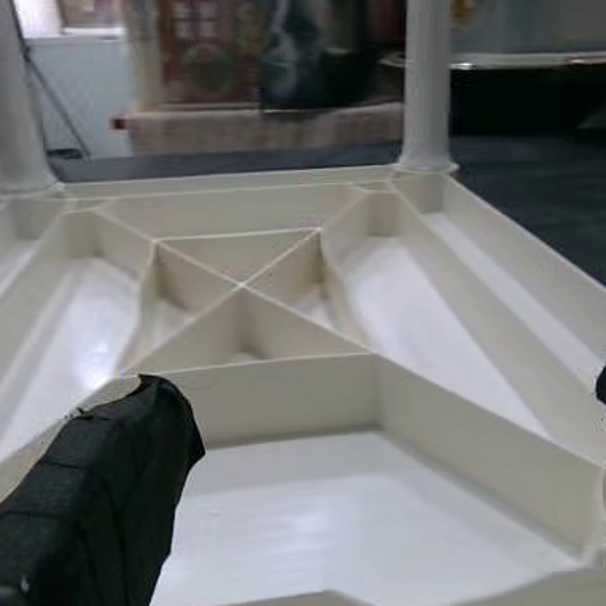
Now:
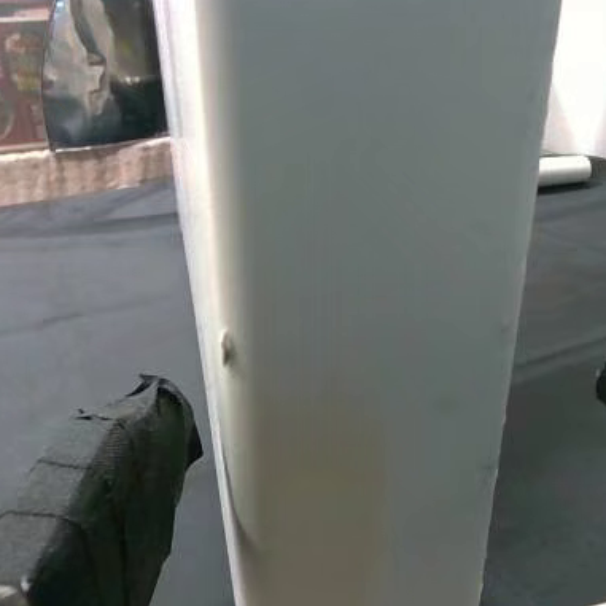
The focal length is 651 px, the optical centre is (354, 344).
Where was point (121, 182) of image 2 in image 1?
[315, 144]
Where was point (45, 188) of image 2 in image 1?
[249, 143]
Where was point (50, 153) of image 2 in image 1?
[259, 112]
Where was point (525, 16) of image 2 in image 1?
out of view
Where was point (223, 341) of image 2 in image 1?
moved
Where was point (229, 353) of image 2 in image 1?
moved
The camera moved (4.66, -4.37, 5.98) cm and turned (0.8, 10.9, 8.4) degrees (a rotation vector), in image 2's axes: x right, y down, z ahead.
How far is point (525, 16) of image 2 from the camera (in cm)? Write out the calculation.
In image 1: out of view, so can't triangulate
Depth ≈ 6.5 cm
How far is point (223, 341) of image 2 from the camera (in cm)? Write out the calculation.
In image 1: it moved, so can't triangulate
Depth ≈ 7.5 cm
